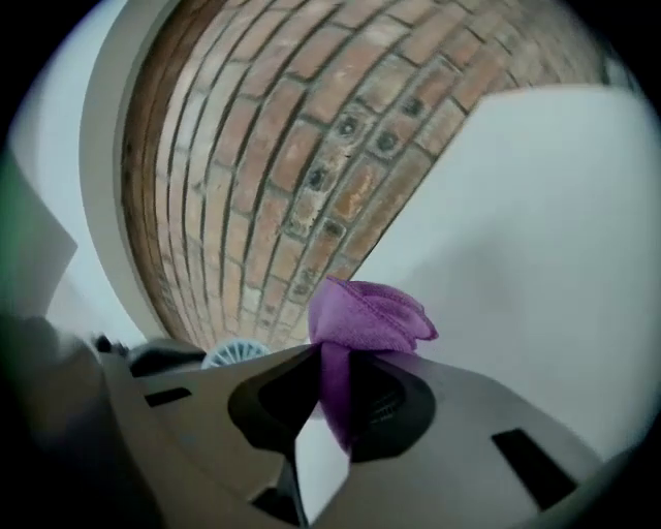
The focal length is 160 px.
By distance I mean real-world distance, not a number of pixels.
### dist the point at x=474, y=251 to the point at x=412, y=251?
The distance is about 9.1 centimetres.

### camera to the point at x=474, y=251 distance pls
12.7 centimetres or so.

### What distance separates the point at x=474, y=216 from the camera?
It's roughly 13.4 centimetres from the lens.

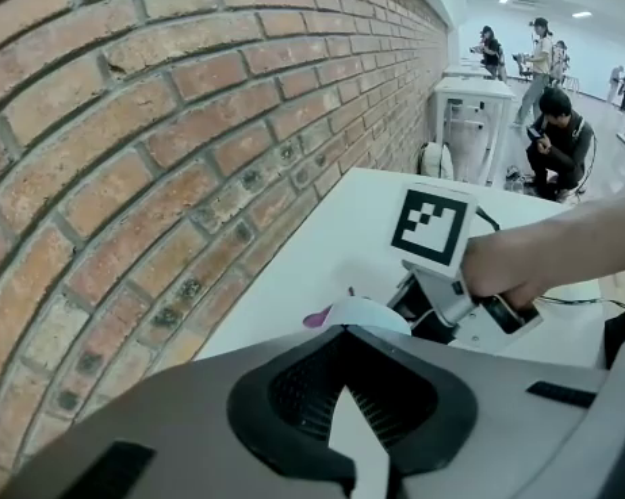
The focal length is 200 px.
### dist the point at x=311, y=49 to the point at x=337, y=226?
The distance is about 39.4 centimetres.

### camera to the point at x=497, y=276 distance pls
12.2 centimetres or so.

### What distance separates the point at x=426, y=249 from the camera?
It's roughly 14.3 centimetres from the lens.

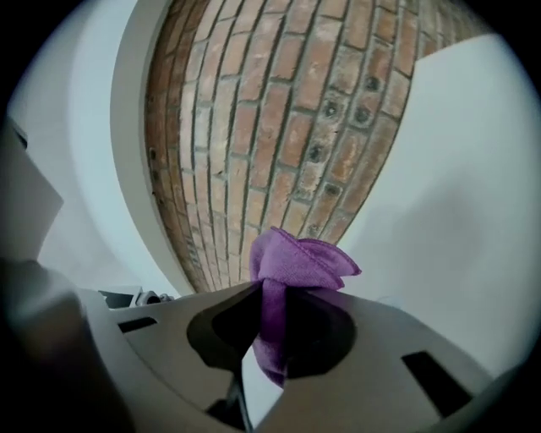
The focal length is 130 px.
### dist the point at x=242, y=150 to the point at x=172, y=187?
The distance is about 31.2 centimetres.

### camera to the point at x=389, y=200 distance pls
20.1 centimetres or so.

### What distance separates the point at x=260, y=320 from the camera?
It's roughly 9.4 centimetres from the lens.

